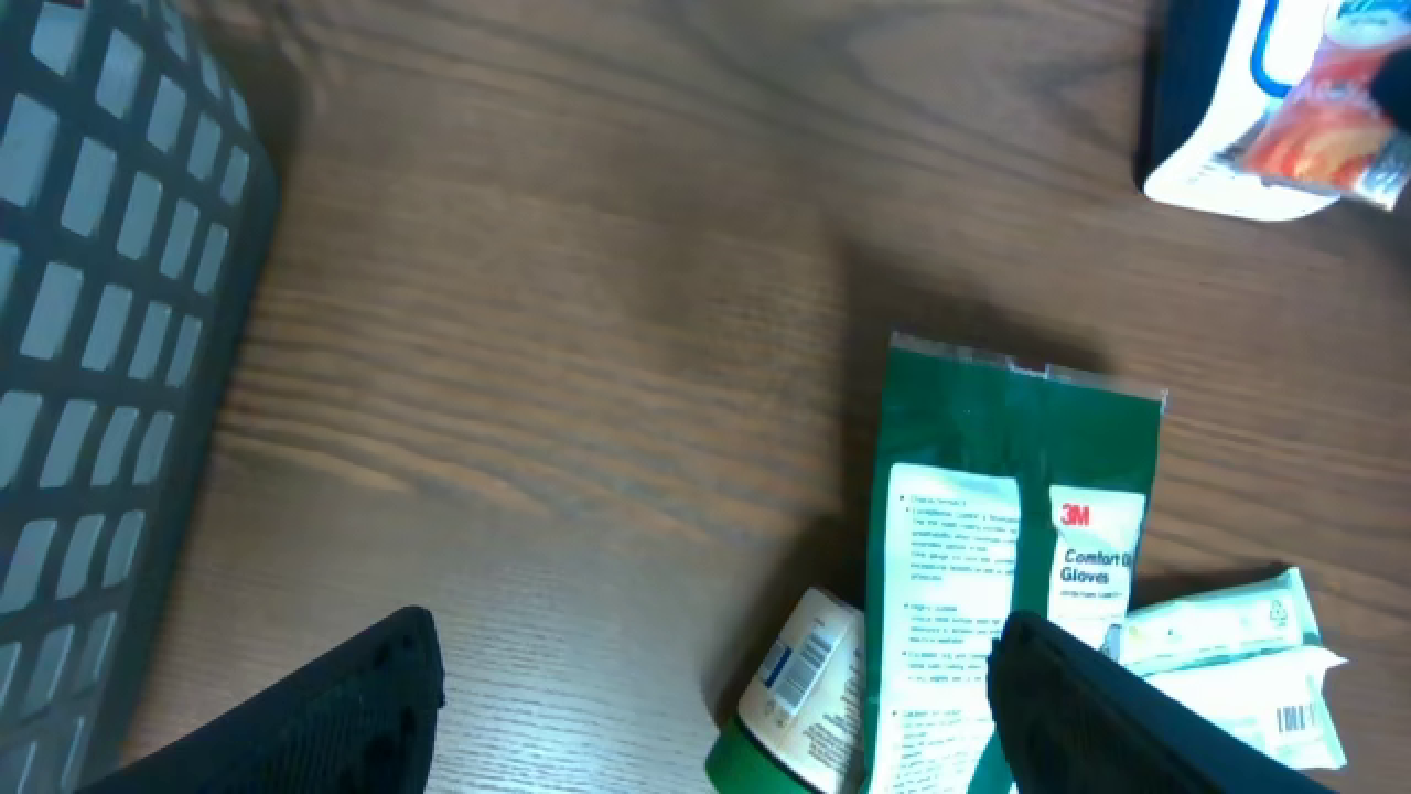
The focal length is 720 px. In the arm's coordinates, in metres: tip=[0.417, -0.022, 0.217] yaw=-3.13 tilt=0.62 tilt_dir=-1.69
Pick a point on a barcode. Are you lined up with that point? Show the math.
Barcode: at (805, 662)
Spot straight below the gripper: (660, 554)
Error right in the picture: about 0.052 m
Error up in the picture: about -0.037 m
Picture right, in the arm's axes = (cos(yaw), sin(yaw)) = (cos(-3.13), sin(-3.13)) = (-1.000, -0.012)
Picture up, in the arm's axes = (-sin(yaw), cos(yaw)) = (0.012, -1.000)
Move = error right * picture right + error up * picture up = 0.052 * (-1.000, -0.012) + (-0.037) * (0.012, -1.000) = (-0.052, 0.036) m
New position = tip + move = (0.417, -0.022) + (-0.052, 0.036) = (0.365, 0.014) m
Distance to move = sqrt((-0.052)^2 + 0.036^2) = 0.063 m
Lined up (within 0.02 m)? 0.063 >= 0.02, so no
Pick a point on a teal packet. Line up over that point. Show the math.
Teal packet: at (1017, 448)
Spot straight below the gripper: (660, 554)
Error right in the picture: about 0.128 m
Error up in the picture: about 0.042 m
Picture right, in the arm's axes = (cos(yaw), sin(yaw)) = (cos(-3.13), sin(-3.13)) = (-1.000, -0.012)
Picture up, in the arm's axes = (-sin(yaw), cos(yaw)) = (0.012, -1.000)
Move = error right * picture right + error up * picture up = 0.128 * (-1.000, -0.012) + 0.042 * (0.012, -1.000) = (-0.127, -0.044) m
New position = tip + move = (0.417, -0.022) + (-0.127, -0.044) = (0.290, -0.066) m
Distance to move = sqrt((-0.127)^2 + (-0.044)^2) = 0.134 m
Already lined up (within 0.02 m)? 0.134 >= 0.02, so no
